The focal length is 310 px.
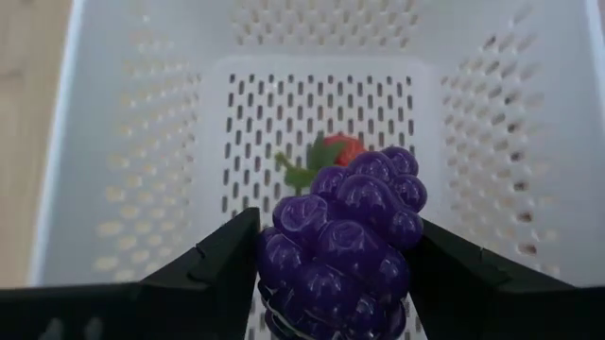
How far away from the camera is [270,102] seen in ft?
0.527

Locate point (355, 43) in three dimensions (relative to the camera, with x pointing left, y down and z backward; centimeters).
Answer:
(-2.6, -6.5, -15.3)

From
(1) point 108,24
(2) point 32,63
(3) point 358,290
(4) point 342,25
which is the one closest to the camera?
(3) point 358,290

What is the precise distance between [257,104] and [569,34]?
0.406 feet

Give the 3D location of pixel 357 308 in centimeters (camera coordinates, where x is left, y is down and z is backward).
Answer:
(-1.2, 3.2, -7.1)

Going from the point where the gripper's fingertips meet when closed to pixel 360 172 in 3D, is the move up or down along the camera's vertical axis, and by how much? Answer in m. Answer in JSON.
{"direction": "up", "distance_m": 0.019}

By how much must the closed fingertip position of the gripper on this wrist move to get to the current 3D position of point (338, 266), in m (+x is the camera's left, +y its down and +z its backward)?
(0.002, 0.003, 0.038)

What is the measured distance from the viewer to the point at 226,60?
0.159m

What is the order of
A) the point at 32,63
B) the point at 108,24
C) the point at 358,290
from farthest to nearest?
1. the point at 32,63
2. the point at 108,24
3. the point at 358,290

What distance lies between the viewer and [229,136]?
0.155m

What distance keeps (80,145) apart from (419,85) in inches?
5.80

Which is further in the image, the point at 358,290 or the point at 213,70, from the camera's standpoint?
the point at 213,70

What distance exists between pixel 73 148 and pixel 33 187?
0.354ft

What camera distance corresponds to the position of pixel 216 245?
0.255 feet

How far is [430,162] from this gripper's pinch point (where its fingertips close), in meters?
0.073

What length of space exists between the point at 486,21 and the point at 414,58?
3.9 centimetres

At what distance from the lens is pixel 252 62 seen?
15.9 centimetres

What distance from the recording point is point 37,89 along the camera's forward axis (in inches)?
6.43

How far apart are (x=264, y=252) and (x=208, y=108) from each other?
10.2cm

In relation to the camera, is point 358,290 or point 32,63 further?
point 32,63

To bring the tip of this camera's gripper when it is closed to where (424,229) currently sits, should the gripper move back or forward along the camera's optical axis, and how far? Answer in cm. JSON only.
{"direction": "back", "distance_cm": 2.3}

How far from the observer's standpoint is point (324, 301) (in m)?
0.068

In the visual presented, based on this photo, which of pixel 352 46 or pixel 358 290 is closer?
pixel 358 290

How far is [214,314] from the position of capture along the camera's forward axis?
0.061 m

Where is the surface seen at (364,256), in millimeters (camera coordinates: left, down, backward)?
(-14, 19, -70)

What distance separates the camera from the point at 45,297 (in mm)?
35

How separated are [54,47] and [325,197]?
18.3cm
